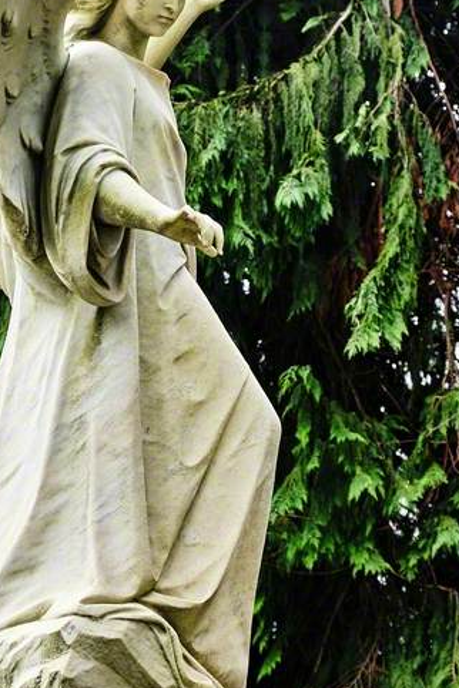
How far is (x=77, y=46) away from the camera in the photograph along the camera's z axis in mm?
5113

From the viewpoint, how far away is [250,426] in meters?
4.99

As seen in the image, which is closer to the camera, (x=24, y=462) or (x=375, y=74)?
(x=24, y=462)

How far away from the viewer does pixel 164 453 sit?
16.1 ft

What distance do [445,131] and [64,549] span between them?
5.34m

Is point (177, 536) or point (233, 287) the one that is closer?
point (177, 536)

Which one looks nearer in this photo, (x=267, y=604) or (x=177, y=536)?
(x=177, y=536)

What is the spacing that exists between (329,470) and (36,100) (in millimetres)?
4617

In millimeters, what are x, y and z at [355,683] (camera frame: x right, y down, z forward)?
(477, 1286, 9488)

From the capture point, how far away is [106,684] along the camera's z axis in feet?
15.2

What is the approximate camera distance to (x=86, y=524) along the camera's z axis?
478 cm

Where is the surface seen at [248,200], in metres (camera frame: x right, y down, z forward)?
(0.07, -0.55, 9.56)

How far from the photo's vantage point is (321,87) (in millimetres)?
9650

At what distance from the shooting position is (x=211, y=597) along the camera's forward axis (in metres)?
4.83

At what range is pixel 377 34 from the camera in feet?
31.7

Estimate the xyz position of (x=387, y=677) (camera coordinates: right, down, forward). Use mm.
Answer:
(592, 1255, 9422)

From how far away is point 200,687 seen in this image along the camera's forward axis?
15.6ft

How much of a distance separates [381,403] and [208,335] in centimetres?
500

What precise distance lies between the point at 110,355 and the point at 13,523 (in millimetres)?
382

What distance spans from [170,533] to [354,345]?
429 centimetres

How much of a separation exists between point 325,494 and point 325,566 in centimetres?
34
